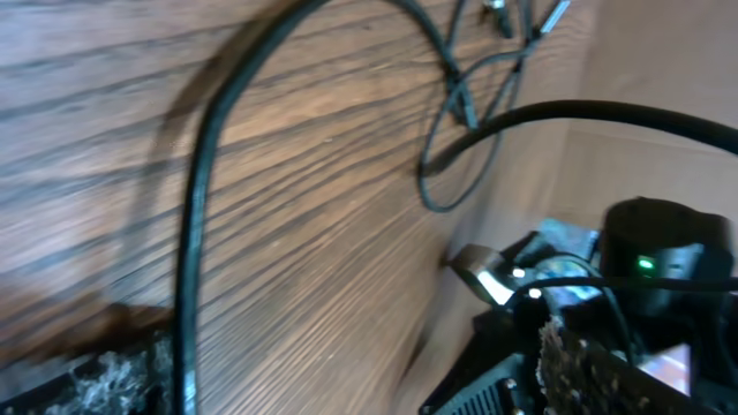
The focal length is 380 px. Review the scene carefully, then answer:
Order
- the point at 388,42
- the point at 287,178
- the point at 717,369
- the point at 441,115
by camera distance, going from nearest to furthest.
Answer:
the point at 287,178
the point at 388,42
the point at 441,115
the point at 717,369

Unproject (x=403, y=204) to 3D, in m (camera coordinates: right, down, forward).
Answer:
(0.017, -0.002, 0.189)

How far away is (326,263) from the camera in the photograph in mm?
145

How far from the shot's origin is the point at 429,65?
17.2 cm

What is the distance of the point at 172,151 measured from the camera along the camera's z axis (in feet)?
0.267

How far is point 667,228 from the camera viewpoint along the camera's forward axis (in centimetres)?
23.5

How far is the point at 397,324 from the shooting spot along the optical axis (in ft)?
0.749

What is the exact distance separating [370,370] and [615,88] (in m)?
0.731

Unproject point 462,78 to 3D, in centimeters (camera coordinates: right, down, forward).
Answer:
(5.0, -7.0, 20.2)

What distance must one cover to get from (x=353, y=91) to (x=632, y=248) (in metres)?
0.213

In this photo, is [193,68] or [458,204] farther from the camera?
[458,204]

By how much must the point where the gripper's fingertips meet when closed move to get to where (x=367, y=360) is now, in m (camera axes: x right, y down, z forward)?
(-0.001, 0.049, 0.108)

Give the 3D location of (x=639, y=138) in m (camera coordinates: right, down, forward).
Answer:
(0.512, -0.132, 0.705)

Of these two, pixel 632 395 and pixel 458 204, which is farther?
pixel 458 204

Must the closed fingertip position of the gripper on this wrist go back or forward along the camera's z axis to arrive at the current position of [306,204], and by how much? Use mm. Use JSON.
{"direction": "forward", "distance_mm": 29}

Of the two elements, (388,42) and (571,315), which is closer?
(388,42)

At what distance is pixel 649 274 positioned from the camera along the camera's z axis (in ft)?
0.773

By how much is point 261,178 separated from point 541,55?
0.355 m

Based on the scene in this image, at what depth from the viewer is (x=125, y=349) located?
0.072 metres

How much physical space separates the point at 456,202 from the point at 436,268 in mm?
48

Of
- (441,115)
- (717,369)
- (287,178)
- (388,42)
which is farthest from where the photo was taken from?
(717,369)

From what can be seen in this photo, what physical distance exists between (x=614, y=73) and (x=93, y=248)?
0.829 m

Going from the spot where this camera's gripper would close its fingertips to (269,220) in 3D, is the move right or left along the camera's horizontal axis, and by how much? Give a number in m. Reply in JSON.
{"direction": "left", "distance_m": 0.029}

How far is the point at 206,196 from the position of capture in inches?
3.60

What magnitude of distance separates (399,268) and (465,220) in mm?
107

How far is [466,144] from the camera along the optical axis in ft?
0.772

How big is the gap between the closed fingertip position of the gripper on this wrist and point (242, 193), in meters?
0.051
